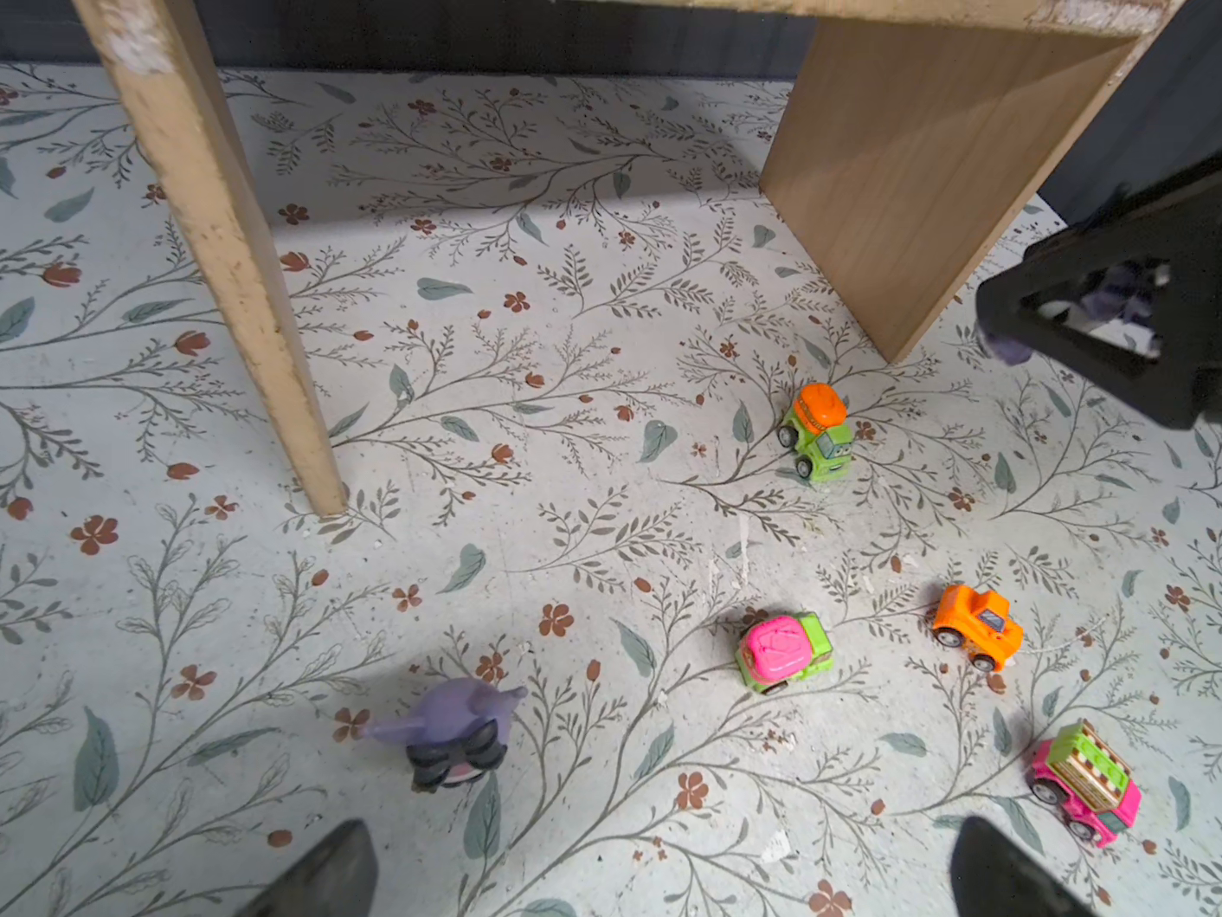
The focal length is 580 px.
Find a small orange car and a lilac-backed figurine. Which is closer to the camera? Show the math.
Small orange car: pixel (969, 621), depth ≈ 31.7 cm
Lilac-backed figurine: pixel (456, 729), depth ≈ 20.2 cm
Depths: 20.2 < 31.7
Closer to the camera: lilac-backed figurine
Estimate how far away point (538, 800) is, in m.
0.24
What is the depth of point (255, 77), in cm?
40.8
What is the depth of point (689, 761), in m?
0.27
